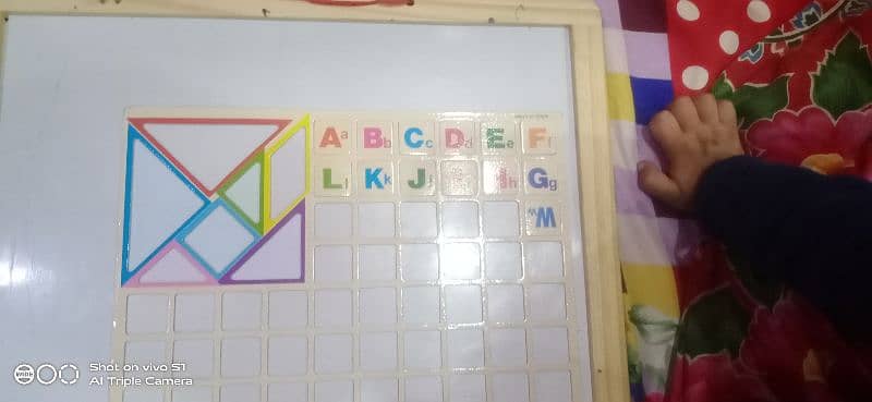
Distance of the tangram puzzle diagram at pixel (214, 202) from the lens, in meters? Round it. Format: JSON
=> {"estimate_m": 0.58}
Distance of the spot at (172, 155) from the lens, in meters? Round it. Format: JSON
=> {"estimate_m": 0.59}
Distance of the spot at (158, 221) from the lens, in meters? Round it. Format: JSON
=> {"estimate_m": 0.58}
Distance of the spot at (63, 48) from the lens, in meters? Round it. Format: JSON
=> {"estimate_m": 0.59}
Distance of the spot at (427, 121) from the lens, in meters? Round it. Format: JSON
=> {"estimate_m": 0.60}
